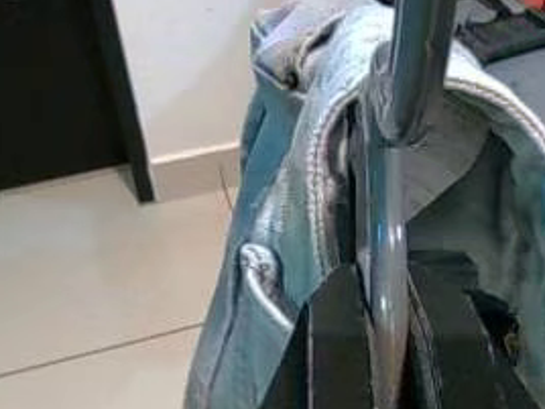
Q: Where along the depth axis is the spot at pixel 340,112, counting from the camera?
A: 4.8 in
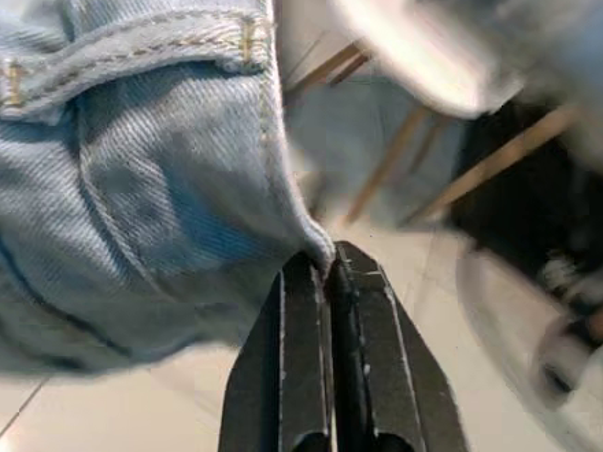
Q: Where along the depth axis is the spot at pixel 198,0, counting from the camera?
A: 3.9 in
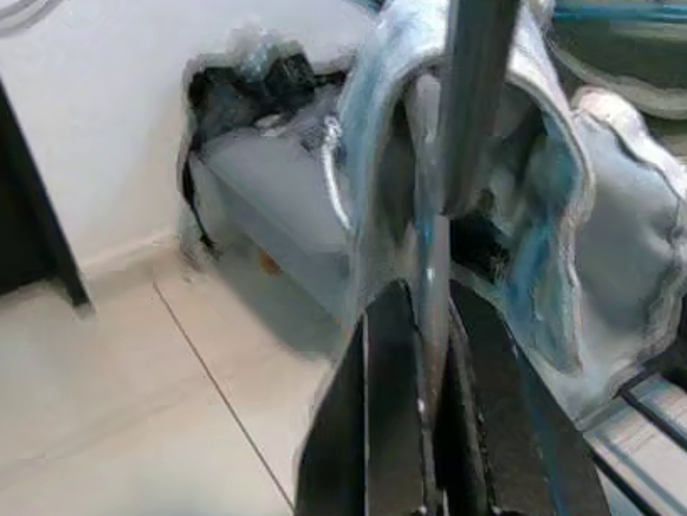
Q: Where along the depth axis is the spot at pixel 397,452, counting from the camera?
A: 2.7 in
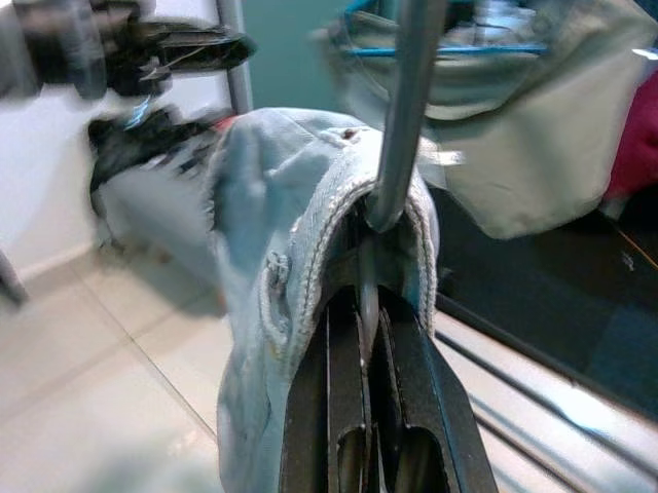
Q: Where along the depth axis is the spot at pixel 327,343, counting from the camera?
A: 3.0 in
